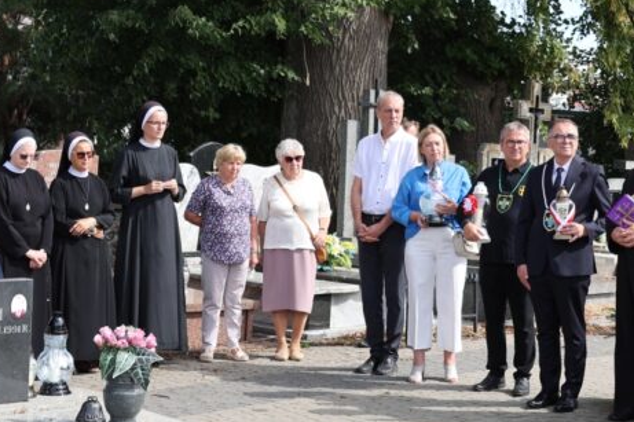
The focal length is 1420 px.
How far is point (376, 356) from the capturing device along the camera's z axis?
1126 centimetres

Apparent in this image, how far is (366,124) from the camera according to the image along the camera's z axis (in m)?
17.6

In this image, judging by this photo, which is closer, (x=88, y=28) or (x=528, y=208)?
(x=528, y=208)

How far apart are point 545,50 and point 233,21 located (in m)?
5.47

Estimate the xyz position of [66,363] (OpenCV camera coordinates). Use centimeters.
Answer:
(-143, 87, 836)

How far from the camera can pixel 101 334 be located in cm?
735

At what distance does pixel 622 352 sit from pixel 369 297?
2.52 m

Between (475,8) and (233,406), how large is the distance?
506 inches

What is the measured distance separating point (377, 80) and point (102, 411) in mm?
12770

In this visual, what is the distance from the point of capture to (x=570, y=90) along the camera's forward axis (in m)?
23.5

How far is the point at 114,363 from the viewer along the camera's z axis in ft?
24.0

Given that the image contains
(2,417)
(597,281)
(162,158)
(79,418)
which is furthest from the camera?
(597,281)

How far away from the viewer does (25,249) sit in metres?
10.5

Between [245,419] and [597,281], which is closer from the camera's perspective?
[245,419]

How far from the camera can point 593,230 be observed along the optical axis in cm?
971

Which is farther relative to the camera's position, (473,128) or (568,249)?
(473,128)

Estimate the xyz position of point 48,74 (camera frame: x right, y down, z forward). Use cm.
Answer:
(-374, -191, 2021)

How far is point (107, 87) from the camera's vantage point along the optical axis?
19939 mm

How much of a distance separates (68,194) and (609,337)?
5.94m

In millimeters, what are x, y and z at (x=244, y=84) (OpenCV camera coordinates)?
(-952, -1663, 18733)

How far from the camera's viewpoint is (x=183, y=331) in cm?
1173

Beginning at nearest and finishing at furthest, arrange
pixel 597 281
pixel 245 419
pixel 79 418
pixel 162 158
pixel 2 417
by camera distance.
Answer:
pixel 79 418 < pixel 2 417 < pixel 245 419 < pixel 162 158 < pixel 597 281

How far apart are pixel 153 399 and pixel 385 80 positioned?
9.18m
